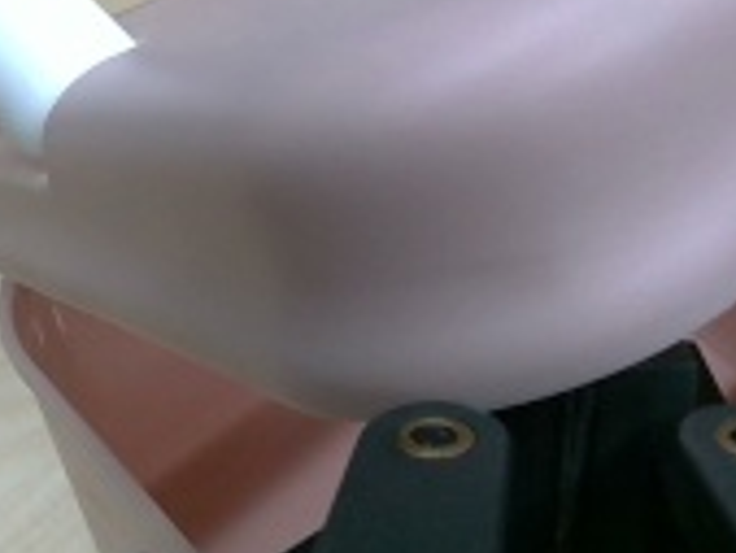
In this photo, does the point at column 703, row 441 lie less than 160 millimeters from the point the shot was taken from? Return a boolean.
true
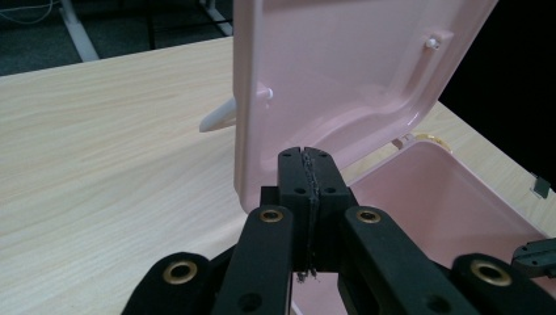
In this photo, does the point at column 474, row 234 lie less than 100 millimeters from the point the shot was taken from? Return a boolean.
false
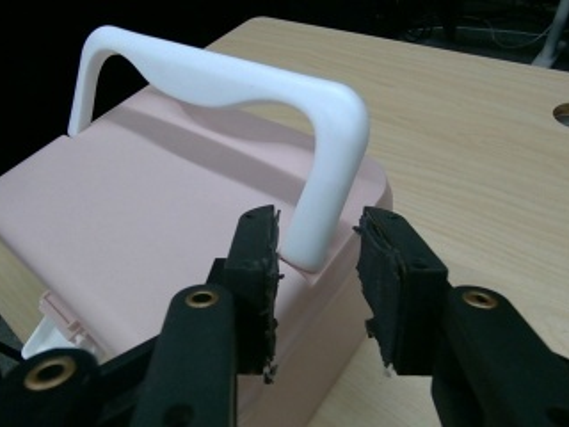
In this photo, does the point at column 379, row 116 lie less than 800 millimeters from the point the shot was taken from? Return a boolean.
true
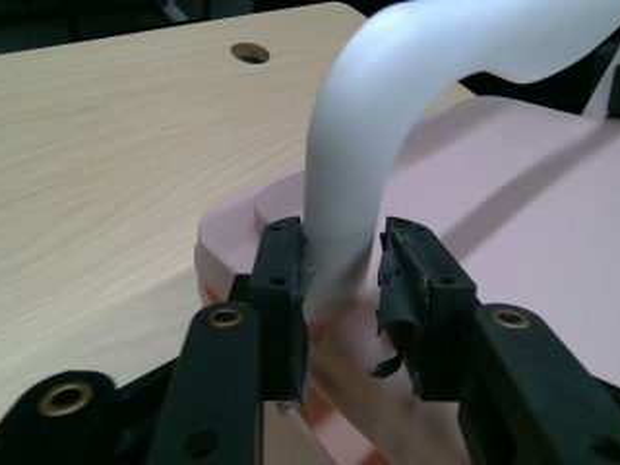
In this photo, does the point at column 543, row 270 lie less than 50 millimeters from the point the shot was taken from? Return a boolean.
false
